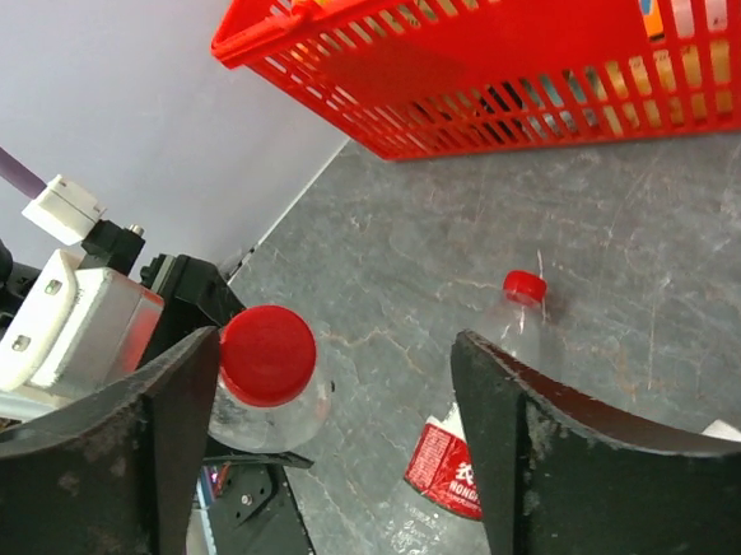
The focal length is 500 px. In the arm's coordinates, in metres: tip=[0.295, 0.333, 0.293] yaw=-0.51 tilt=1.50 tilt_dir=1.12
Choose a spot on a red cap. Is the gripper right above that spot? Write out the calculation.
Red cap: pixel (522, 287)
Where the gripper would land: (598, 486)
Error right in the image ≈ -0.004 m
Error up in the image ≈ 0.139 m
Image right, in the arm's axes = (cos(yaw), sin(yaw)) = (cos(-0.51), sin(-0.51)) = (0.873, -0.488)
Image up, in the arm's axes = (-sin(yaw), cos(yaw)) = (0.488, 0.873)
Move = error right × image right + error up × image up = -0.004 × (0.873, -0.488) + 0.139 × (0.488, 0.873) = (0.064, 0.123) m
New position = tip + move = (0.295, 0.333) + (0.064, 0.123) = (0.359, 0.456) m
Length of the move = √(0.064² + 0.123²) = 0.139 m
Lined up (within 0.02 m)? 0.139 ≥ 0.02, so no
